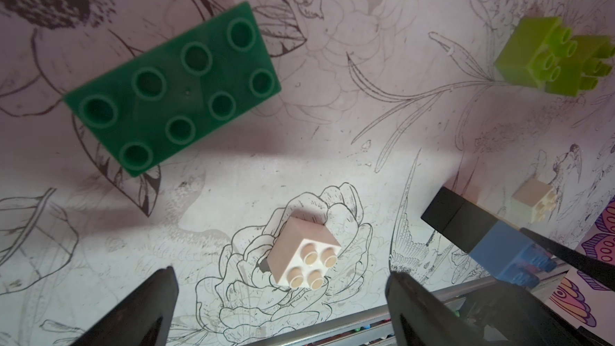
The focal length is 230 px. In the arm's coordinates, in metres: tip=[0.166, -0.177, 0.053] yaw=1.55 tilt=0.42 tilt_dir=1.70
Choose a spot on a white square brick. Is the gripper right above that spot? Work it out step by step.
White square brick: pixel (301, 254)
Going straight down, the gripper lands at: (252, 216)
Offset right in the picture ≈ 0.021 m
Offset up in the picture ≈ -0.017 m
Picture right, in the arm's axes = (cos(yaw), sin(yaw)) = (cos(1.55), sin(1.55)) = (0.021, 1.000)
Picture up, in the arm's axes = (-sin(yaw), cos(yaw)) = (-1.000, 0.021)
Move = offset right × picture right + offset up × picture up = 0.021 × (0.021, 1.000) + (-0.017) × (-1.000, 0.021) = (0.017, 0.021) m
Goal = tip + move = (0.166, -0.177) + (0.017, 0.021) = (0.183, -0.156) m
Length of the move = √(0.017² + 0.021²) = 0.027 m
Lined up (within 0.02 m)? 0.027 ≥ 0.02, so no
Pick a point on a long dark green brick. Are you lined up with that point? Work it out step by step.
Long dark green brick: pixel (173, 89)
Going straight down, the gripper lands at: (252, 216)
Offset right in the picture ≈ -0.028 m
Offset up in the picture ≈ 0.071 m
Picture right, in the arm's axes = (cos(yaw), sin(yaw)) = (cos(1.55), sin(1.55)) = (0.021, 1.000)
Picture up, in the arm's axes = (-sin(yaw), cos(yaw)) = (-1.000, 0.021)
Move = offset right × picture right + offset up × picture up = -0.028 × (0.021, 1.000) + 0.071 × (-1.000, 0.021) = (-0.072, -0.027) m
Goal = tip + move = (0.166, -0.177) + (-0.072, -0.027) = (0.094, -0.204) m
Length of the move = √((-0.072)² + (-0.027)²) = 0.077 m
Lined up (within 0.02 m)? 0.077 ≥ 0.02, so no
